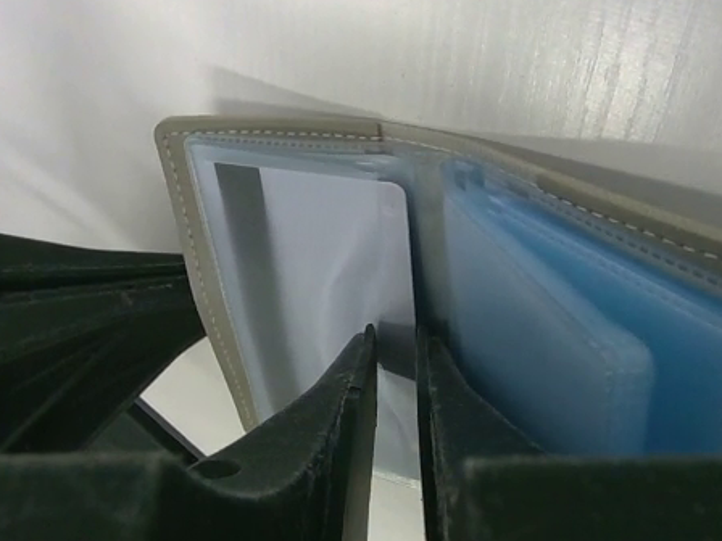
- Find the distance between point (514, 416) and the camera.
- 11.6 cm
- From this vantage point, how far off is point (252, 176)?
- 14.7 cm
- What is the true 3D distance from point (252, 176) to point (323, 247)?
- 2.3 cm
- So how far is point (129, 152) from point (384, 168)?
- 12.1 cm
